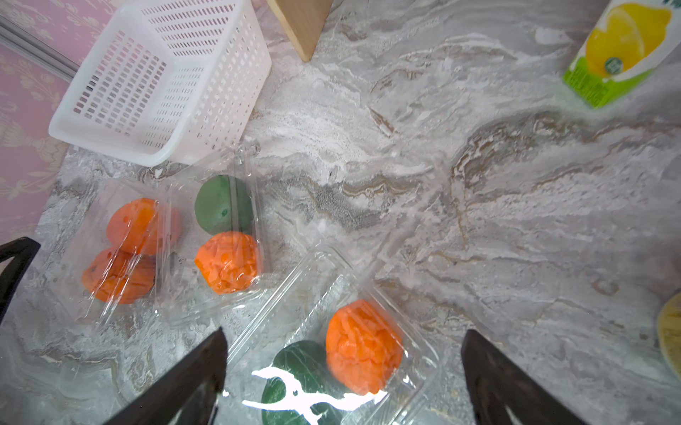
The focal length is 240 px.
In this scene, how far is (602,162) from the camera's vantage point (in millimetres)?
205

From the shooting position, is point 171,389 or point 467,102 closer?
point 171,389

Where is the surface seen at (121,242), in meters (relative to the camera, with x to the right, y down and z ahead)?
(-0.274, 0.039, 0.298)

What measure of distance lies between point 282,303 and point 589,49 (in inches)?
14.20

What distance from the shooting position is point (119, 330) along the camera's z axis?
35.7cm

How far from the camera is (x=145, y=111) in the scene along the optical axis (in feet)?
1.586

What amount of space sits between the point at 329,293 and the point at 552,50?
332mm

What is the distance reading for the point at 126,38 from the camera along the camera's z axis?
448mm

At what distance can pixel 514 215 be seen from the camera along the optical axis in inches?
8.55

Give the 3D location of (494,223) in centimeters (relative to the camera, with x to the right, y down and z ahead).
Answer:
(14.2, 1.3, 22.1)

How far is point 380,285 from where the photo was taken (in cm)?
24.1

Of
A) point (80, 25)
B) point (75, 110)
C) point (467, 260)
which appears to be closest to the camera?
point (467, 260)

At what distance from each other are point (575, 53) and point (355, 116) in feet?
0.750

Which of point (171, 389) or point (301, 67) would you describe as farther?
point (301, 67)

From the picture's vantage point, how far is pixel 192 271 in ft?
1.112

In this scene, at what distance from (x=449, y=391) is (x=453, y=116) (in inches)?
9.79

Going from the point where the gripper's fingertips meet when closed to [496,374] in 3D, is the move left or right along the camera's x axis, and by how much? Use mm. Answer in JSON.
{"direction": "right", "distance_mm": 47}

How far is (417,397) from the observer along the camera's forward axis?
20.5 cm

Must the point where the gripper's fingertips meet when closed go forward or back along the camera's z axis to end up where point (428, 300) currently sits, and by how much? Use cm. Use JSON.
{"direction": "forward", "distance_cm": 12.7}

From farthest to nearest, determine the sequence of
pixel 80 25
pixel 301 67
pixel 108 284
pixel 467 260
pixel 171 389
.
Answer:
1. pixel 80 25
2. pixel 301 67
3. pixel 108 284
4. pixel 467 260
5. pixel 171 389

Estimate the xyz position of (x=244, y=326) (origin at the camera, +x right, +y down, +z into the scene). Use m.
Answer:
(-0.114, 0.131, 0.284)

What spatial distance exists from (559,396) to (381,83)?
13.00 inches

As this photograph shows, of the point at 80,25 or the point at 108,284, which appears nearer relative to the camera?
the point at 108,284

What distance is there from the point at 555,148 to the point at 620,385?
175 mm

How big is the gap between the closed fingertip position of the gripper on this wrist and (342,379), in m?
0.119

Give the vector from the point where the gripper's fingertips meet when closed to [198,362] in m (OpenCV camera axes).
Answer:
(-0.048, -0.003, -0.016)

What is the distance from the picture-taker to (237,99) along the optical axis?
1.094 ft
